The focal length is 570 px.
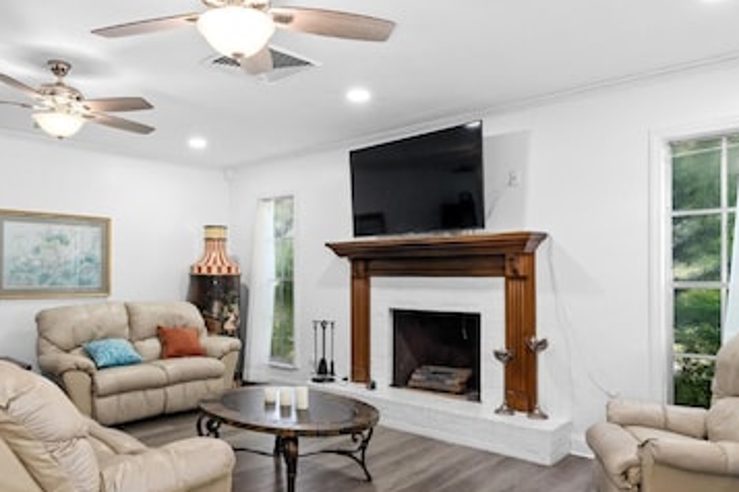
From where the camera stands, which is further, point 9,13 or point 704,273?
point 704,273

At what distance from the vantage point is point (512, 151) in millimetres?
4651

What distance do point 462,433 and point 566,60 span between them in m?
2.75

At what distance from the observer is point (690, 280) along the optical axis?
3.95 meters

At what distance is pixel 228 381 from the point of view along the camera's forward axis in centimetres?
560

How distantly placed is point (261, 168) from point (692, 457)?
5.25 m

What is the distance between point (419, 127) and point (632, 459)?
10.9 ft

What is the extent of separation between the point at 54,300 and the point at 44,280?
0.23 m

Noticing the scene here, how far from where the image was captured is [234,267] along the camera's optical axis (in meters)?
6.43

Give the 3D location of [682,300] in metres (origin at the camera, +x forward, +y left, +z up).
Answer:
(3.98, -2.09, -0.38)

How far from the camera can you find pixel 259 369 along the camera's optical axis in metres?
6.56

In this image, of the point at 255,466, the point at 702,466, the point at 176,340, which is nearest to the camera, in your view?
the point at 702,466

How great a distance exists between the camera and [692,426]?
3157 mm

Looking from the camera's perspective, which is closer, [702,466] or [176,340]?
[702,466]

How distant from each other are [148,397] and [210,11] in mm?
3712

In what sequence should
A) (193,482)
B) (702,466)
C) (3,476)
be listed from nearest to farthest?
(3,476), (193,482), (702,466)

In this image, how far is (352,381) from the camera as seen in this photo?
5471mm

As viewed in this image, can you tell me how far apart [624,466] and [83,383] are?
401 centimetres

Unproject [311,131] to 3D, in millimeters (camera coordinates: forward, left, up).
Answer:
(5387, 555, 1063)

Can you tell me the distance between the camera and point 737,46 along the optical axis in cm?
353

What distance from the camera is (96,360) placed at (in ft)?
16.2

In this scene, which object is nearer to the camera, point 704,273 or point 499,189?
point 704,273

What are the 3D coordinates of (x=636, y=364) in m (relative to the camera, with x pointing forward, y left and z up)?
(3.98, -1.80, -0.82)
